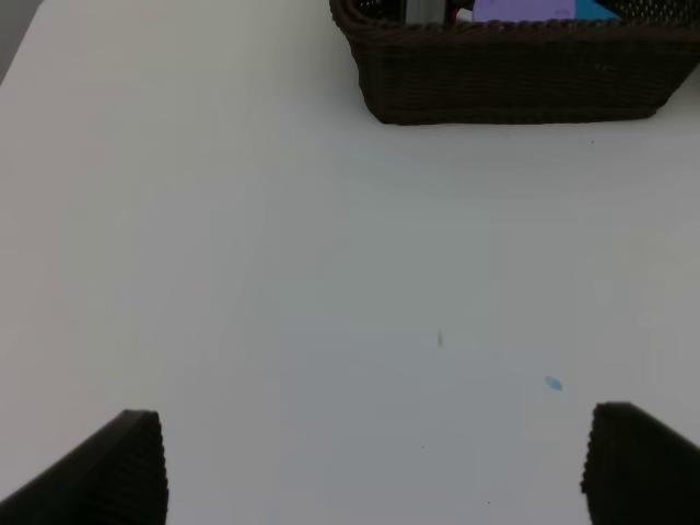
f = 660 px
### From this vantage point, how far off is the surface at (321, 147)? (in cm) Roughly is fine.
53

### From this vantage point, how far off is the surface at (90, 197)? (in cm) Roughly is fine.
50

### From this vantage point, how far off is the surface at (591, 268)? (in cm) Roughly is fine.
47

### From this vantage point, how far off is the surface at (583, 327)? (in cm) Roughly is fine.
44

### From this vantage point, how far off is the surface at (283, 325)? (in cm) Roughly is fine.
44

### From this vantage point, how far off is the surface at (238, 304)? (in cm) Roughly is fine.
45

